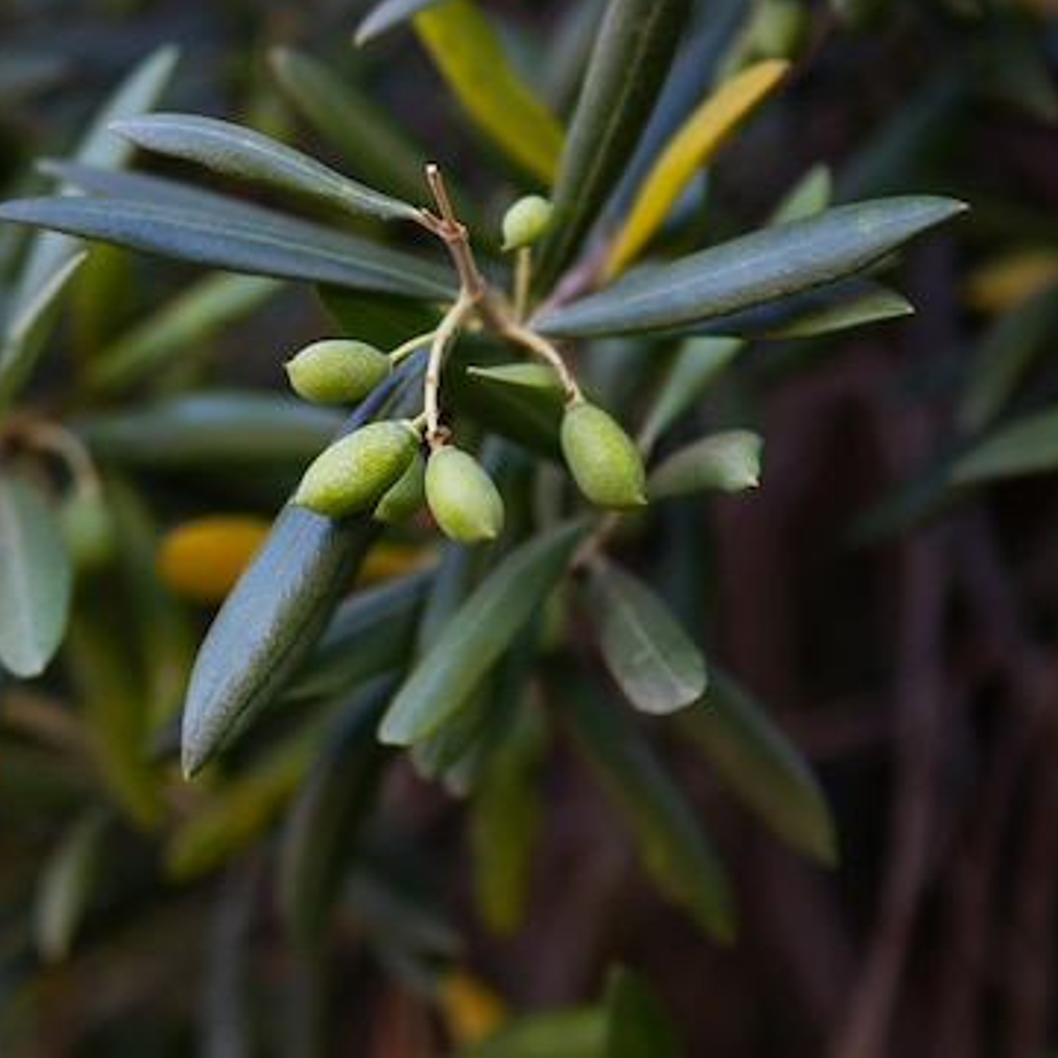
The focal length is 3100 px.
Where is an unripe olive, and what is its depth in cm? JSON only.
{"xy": [359, 470], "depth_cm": 31.0}
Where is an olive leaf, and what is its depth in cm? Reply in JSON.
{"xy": [748, 268], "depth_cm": 33.0}
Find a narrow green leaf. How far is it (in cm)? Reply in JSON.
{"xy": [238, 241], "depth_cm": 34.0}
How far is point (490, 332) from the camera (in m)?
0.35
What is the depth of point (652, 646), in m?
0.35
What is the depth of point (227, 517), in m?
0.45
